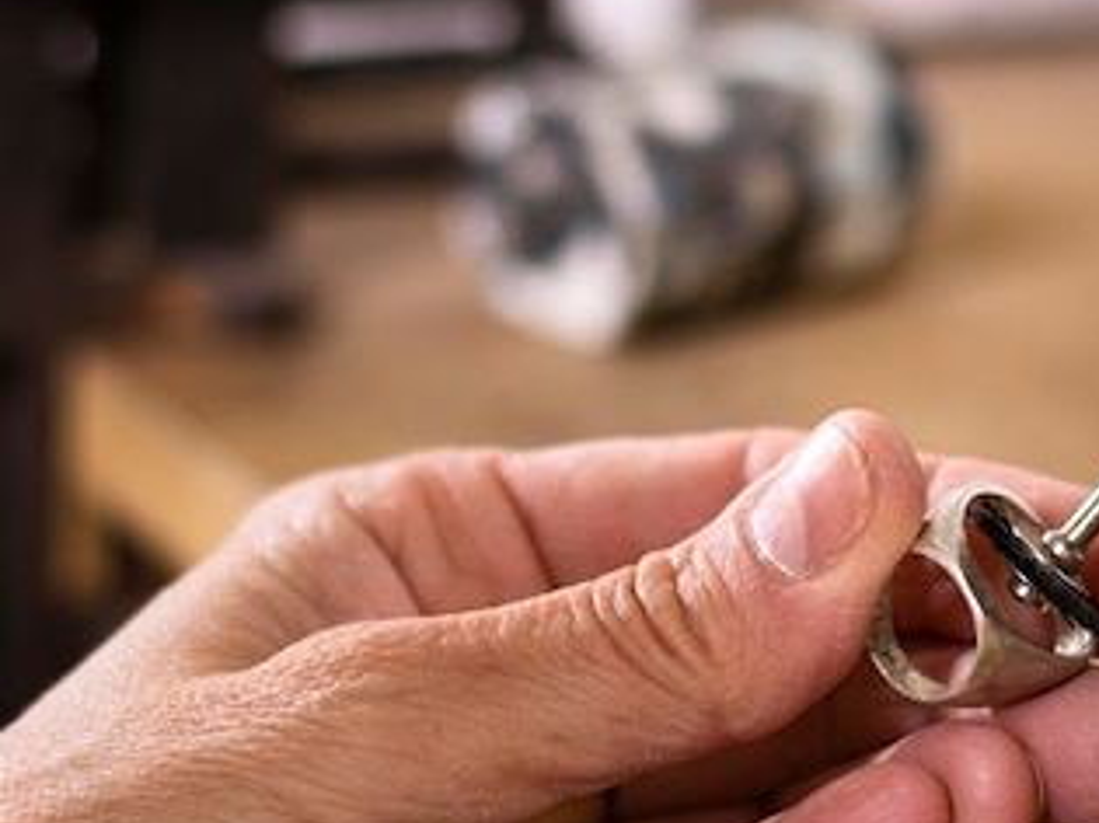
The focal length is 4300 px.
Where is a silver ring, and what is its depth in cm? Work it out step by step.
Pixel: (992, 618)
Edges: (950, 493), (999, 706)
Span in the image = √((999 - 950)² + (706 - 493)²) = 219 px
Physical span ≈ 2.1 cm
Distance from the camera = focal length × physical span / span in the image = 4300 × 2.1 / 219 = 41.2 cm
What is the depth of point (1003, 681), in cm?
41.4
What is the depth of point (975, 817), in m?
0.410
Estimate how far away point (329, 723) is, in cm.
39.4
